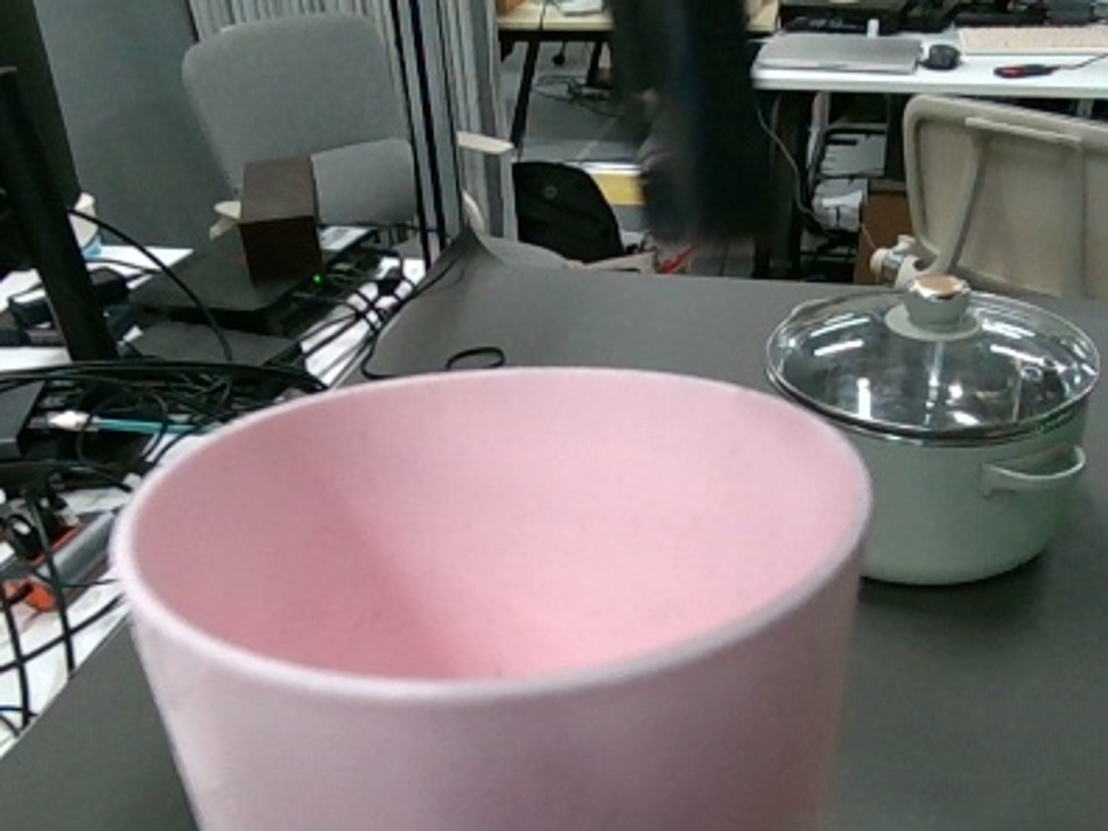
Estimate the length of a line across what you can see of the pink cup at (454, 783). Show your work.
True size ≈ 5.5 cm
Edge pixels: (186, 783), (824, 783)
Size in pixels = 824 - 186 = 638 px
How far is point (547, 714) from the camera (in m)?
0.072
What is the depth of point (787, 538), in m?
0.112
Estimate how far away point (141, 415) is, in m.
0.959
